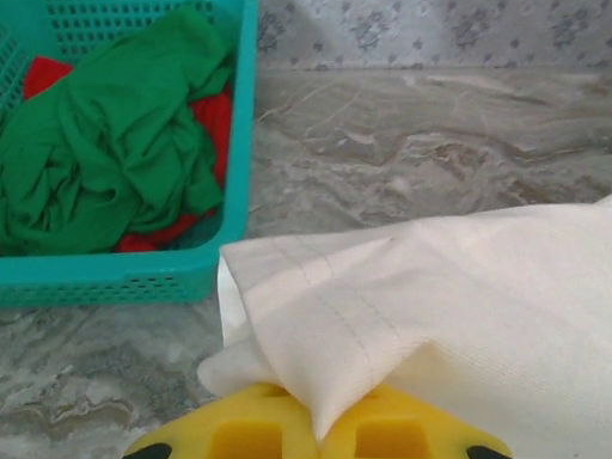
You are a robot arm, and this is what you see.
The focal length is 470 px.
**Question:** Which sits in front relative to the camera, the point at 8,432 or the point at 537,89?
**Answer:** The point at 8,432

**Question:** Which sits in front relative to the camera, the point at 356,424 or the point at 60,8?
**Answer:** The point at 356,424

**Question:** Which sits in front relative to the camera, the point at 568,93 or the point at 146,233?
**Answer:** The point at 146,233

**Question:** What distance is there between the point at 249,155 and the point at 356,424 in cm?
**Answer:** About 24.8 cm

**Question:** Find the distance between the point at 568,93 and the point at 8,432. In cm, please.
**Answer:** About 59.1 cm

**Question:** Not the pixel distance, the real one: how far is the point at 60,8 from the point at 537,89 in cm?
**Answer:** About 51.0 cm

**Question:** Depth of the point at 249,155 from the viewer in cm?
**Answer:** About 30.2 cm

